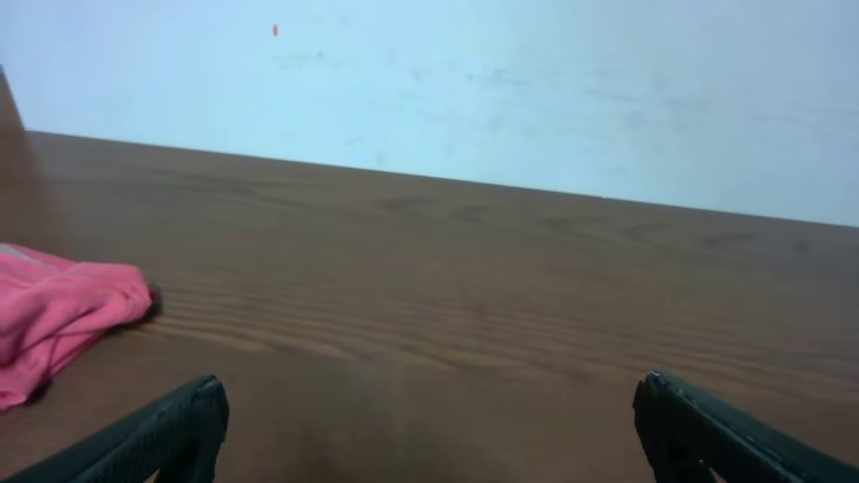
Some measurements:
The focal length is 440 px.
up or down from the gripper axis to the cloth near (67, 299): down
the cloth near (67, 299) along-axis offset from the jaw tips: 16.7 cm
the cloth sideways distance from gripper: 24.0 cm to the left
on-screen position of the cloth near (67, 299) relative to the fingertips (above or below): above
